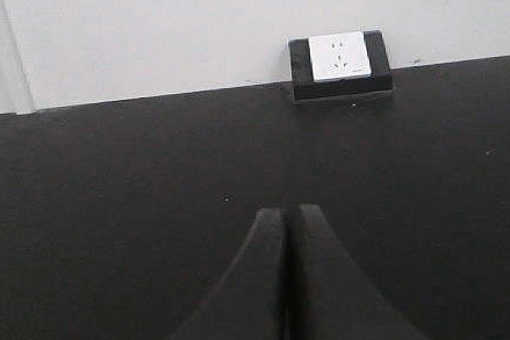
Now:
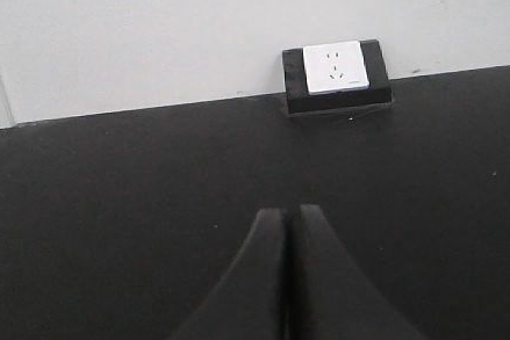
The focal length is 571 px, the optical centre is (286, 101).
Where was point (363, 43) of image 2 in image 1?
[366, 34]
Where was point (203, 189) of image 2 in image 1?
[213, 170]
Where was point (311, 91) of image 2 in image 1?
[317, 79]
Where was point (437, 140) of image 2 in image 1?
[435, 126]
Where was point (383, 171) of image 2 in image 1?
[383, 153]
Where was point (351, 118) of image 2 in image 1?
[354, 105]
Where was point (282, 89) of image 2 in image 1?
[289, 78]
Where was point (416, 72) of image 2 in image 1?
[417, 62]
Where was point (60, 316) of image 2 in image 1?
[82, 280]
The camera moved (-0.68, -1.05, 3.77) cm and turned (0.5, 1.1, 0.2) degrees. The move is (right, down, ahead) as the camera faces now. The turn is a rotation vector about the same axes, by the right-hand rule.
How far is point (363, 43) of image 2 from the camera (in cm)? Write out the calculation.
Same point in image 1: (366, 34)
Lens distortion: small
Without the rotation = (366, 34) rotated by (-0.5, -1.1, -0.2) degrees = (355, 39)
Disparity in x = 355 − 363 = -8 px, too small to triangulate
Depth by eye ≈ 83.8 cm
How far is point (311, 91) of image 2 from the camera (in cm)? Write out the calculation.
Same point in image 1: (317, 79)
Lens distortion: small
Without the rotation = (317, 79) rotated by (-0.5, -1.1, -0.2) degrees = (306, 84)
Disparity in y = 84 − 91 = -7 px, too small to triangulate
Depth by eye ≈ 78.8 cm
